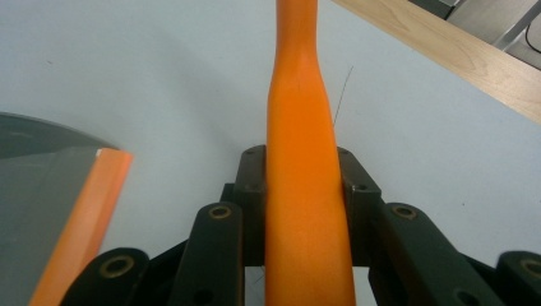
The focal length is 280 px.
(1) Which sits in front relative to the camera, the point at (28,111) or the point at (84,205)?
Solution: point at (84,205)
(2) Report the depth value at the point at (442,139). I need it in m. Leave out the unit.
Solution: 0.186
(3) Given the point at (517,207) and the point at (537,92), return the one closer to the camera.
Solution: point at (517,207)
